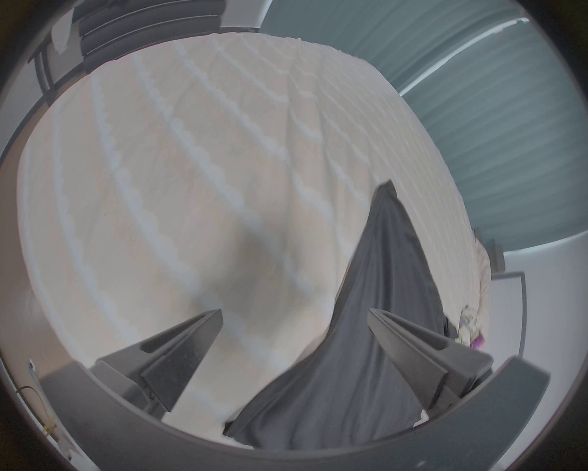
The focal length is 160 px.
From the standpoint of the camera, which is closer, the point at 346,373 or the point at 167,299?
the point at 167,299

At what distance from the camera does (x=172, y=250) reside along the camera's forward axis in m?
0.112

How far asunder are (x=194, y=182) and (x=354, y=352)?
261mm

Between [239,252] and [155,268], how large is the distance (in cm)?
7.4

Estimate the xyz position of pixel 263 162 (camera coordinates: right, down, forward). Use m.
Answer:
(-0.033, -0.079, 0.162)

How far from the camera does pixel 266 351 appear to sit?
0.127 meters

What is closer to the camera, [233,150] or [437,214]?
[233,150]

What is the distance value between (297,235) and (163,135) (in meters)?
0.180

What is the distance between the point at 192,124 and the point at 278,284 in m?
0.195

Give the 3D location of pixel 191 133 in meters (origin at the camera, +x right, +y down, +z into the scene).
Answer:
(-0.109, -0.109, 0.134)

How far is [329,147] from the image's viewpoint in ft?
0.703

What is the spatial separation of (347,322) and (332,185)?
0.170 meters

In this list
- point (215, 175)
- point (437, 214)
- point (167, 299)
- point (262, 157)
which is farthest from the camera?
point (437, 214)

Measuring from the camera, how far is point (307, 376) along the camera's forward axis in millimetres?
132

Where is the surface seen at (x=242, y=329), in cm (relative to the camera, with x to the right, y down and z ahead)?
(-4.5, 8.2, 12.4)

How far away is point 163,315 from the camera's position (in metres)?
0.098

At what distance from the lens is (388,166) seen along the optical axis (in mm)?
283

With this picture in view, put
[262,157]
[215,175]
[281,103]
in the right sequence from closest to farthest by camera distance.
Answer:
[215,175], [262,157], [281,103]

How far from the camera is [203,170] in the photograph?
13.4cm

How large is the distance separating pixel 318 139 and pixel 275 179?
0.100 meters

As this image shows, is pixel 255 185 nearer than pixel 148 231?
No

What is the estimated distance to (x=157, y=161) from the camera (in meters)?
0.115

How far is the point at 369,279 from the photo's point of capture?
18.9 centimetres
